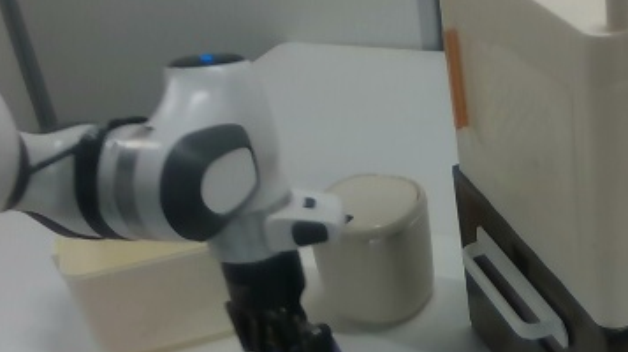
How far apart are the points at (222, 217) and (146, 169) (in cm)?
7.3
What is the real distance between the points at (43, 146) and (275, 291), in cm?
24.0
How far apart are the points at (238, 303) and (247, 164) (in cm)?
16.0
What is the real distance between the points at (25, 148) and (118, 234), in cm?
10.0
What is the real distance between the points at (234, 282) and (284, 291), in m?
0.046
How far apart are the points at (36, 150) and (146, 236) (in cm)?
10.9
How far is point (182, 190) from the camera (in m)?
0.834
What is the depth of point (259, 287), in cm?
97.7
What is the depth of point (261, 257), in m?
0.970
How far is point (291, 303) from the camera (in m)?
0.994
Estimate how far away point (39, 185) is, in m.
0.855
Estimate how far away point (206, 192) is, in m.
0.847
